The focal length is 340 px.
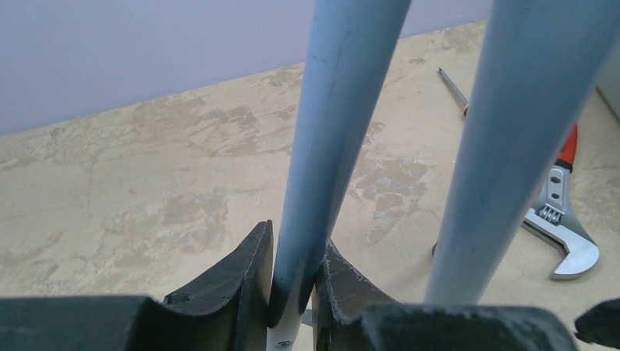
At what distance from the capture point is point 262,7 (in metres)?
0.474

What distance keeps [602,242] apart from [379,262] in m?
0.197

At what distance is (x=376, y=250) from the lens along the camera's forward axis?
31.9 cm

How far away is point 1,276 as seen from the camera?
13.75 inches

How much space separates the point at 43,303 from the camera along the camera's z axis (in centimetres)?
3.3

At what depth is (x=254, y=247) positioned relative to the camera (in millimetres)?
112

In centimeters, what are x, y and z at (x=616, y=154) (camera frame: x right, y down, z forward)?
(32.5, -2.2, 35.5)

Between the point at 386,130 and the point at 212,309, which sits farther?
the point at 386,130

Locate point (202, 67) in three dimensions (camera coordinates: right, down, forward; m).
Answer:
(-0.164, -0.164, 0.515)

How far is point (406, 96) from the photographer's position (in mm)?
457

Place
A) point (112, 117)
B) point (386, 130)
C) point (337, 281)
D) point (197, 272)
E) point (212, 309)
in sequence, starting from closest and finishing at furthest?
point (212, 309)
point (337, 281)
point (197, 272)
point (386, 130)
point (112, 117)

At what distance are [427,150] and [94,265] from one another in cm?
38.1

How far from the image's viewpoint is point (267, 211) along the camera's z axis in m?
0.362

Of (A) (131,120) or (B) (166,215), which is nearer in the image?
(B) (166,215)

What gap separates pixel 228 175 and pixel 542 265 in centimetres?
32.8

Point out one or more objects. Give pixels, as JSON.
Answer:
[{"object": "music stand", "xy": [334, 128]}]

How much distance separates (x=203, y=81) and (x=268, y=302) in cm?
49.0

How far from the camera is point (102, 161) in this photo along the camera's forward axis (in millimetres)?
446
